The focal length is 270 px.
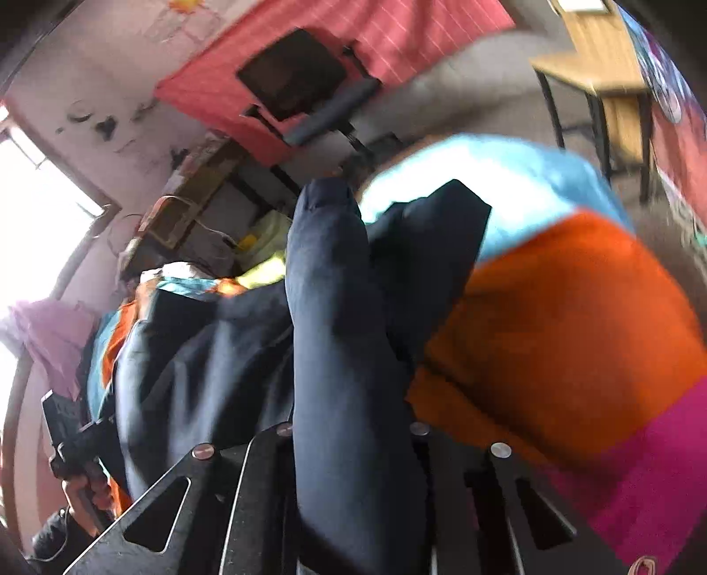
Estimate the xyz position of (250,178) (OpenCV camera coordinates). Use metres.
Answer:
(-0.686, -0.902, 1.654)

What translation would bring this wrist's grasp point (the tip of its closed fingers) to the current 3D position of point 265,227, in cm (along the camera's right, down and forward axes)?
(-31.8, -34.2, 84.1)

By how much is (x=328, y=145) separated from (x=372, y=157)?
0.44m

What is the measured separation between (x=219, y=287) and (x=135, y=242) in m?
0.55

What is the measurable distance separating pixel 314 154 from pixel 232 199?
0.63 meters

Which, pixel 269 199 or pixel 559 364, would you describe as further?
pixel 269 199

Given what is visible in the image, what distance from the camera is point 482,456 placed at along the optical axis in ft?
0.23

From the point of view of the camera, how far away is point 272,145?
4.462 ft

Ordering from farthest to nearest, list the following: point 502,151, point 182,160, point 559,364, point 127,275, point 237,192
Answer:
point 237,192 > point 182,160 > point 127,275 > point 502,151 > point 559,364

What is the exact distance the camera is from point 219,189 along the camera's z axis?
44.20 inches

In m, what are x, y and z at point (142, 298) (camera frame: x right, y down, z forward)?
(-0.618, -0.025, 0.642)

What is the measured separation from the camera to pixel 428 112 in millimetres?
1231

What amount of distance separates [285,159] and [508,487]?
6.102 feet

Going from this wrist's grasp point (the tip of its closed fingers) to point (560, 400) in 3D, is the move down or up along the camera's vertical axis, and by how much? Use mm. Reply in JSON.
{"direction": "down", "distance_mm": 21}

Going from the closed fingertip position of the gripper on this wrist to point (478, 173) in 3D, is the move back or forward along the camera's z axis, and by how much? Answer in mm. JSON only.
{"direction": "forward", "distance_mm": 106}

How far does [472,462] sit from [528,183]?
0.811ft

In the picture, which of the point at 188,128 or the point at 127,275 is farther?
the point at 188,128

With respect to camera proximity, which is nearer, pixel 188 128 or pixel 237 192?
pixel 188 128

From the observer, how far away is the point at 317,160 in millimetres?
1550

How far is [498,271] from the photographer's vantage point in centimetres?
19.6

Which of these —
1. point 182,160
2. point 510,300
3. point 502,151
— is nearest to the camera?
point 510,300

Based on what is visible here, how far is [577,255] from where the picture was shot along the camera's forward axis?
0.15m

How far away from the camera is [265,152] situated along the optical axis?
1392 mm

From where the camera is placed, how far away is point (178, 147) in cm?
114.2

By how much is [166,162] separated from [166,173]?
0.09m

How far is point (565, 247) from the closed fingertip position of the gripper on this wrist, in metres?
0.19

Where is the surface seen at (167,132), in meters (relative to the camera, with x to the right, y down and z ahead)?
(-1.187, -1.144, 1.196)
